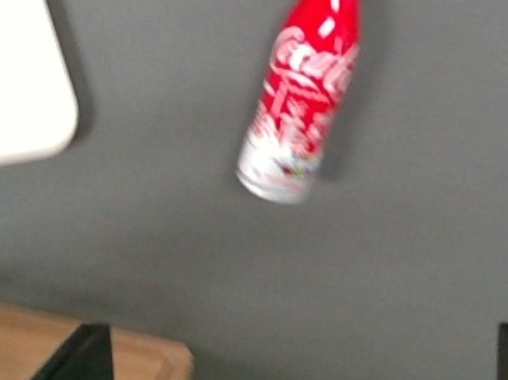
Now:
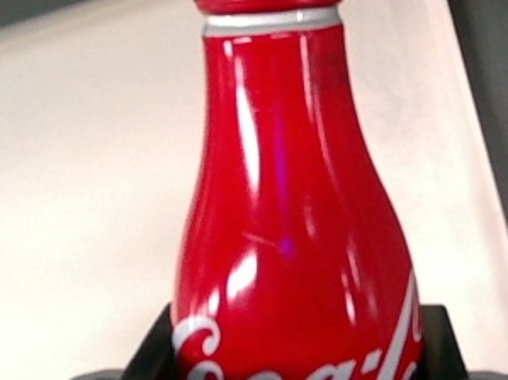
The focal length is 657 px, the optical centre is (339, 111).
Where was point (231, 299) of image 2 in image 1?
moved
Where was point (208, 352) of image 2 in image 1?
moved
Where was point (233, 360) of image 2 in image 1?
moved
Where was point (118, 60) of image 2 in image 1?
out of view
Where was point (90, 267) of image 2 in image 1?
out of view
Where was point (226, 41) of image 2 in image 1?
out of view
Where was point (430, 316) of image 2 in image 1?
on the gripper
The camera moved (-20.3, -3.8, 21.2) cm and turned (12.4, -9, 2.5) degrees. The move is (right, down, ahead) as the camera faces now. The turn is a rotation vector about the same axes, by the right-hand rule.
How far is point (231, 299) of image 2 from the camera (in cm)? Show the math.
In image 1: it moved, so can't triangulate
Depth by eye ≈ 11.5 cm
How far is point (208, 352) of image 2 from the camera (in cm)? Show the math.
In image 1: it moved, so can't triangulate
Depth by eye ≈ 11.7 cm
